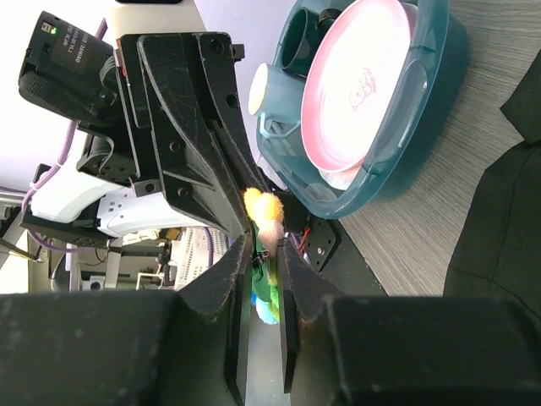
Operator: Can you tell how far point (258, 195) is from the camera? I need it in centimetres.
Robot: Close to 16.3 cm.
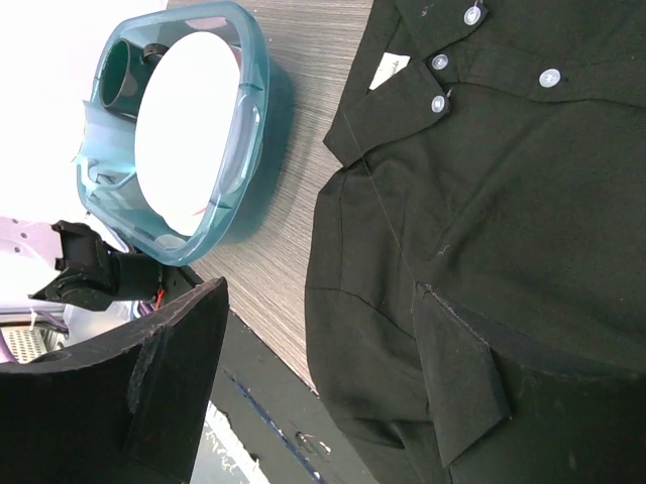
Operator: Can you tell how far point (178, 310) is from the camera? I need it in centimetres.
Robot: Close to 10.8 cm.
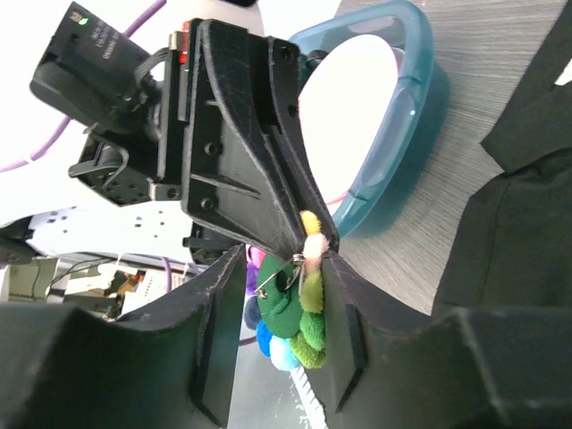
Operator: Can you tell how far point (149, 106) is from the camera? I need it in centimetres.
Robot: Close to 24.7 cm.
